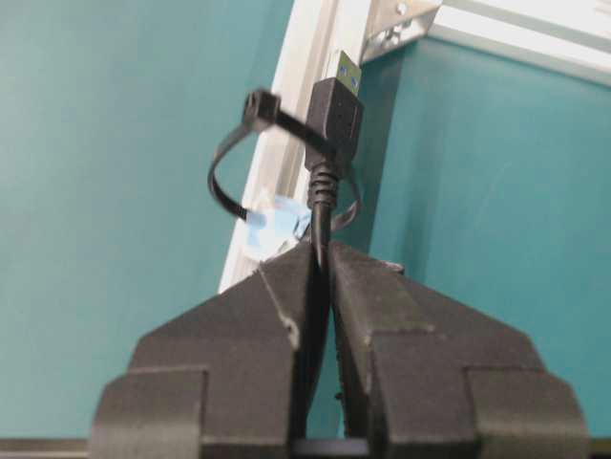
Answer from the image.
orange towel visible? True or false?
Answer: False.
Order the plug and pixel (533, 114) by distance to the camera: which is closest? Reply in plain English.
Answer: I'd say the plug.
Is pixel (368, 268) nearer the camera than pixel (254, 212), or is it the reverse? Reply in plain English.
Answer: Pixel (368, 268) is nearer.
